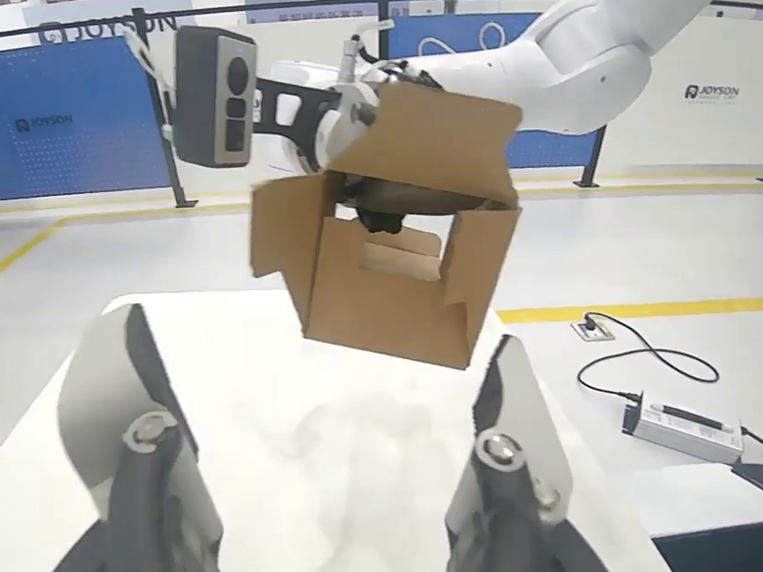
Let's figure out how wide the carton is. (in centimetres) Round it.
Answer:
Approx. 10 centimeters.
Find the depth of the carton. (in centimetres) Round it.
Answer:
Approx. 19 centimeters.
